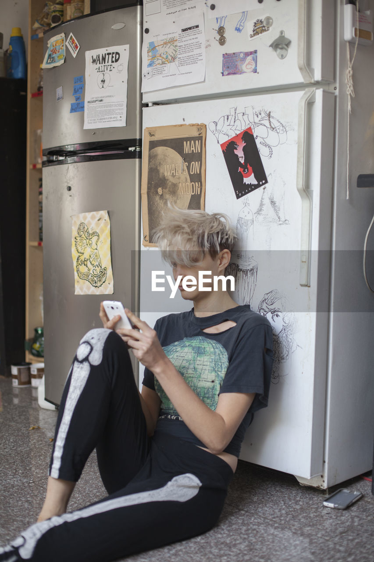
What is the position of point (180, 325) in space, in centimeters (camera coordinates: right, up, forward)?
(-2, -13, 174)

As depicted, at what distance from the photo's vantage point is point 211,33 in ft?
6.11

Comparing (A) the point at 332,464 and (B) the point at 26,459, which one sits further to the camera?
(B) the point at 26,459

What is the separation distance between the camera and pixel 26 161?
3.36 meters

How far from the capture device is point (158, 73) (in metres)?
2.04

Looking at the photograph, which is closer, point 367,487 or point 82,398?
point 82,398

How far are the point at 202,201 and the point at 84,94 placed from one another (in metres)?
0.78

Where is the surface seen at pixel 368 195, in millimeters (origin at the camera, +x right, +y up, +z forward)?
(560, 265, 1825)

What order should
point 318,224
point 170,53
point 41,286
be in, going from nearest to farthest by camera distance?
point 318,224, point 170,53, point 41,286

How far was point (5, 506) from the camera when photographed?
1682 mm

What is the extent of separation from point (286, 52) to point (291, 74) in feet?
0.22

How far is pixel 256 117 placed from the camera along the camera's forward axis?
1781 mm

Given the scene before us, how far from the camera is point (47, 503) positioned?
136cm

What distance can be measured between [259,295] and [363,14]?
0.88 metres

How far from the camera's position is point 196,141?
6.33 feet

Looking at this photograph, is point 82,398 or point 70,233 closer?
point 82,398

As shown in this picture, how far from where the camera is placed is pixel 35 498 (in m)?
1.75

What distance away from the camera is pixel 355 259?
1.79 m

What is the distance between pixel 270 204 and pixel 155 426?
2.39 ft

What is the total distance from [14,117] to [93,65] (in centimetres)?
124

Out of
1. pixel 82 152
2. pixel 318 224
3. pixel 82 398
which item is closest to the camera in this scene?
pixel 82 398

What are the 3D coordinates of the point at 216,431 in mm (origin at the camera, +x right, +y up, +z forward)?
(71, -361, 1418)

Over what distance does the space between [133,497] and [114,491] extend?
0.19 m
